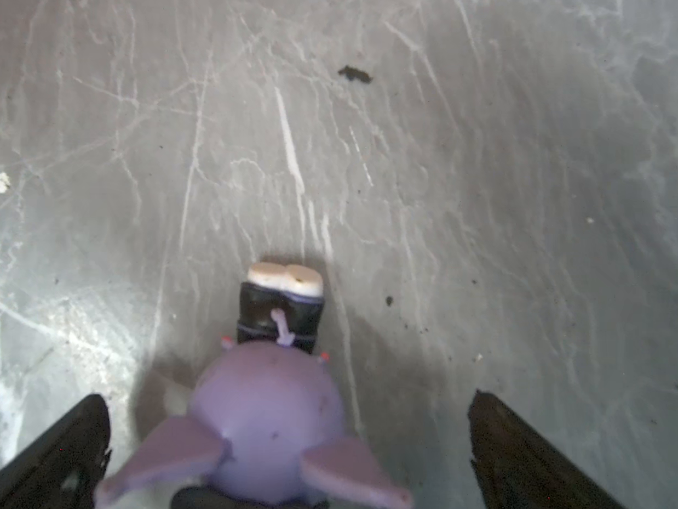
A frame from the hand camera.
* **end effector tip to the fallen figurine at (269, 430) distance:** 2.4 cm.
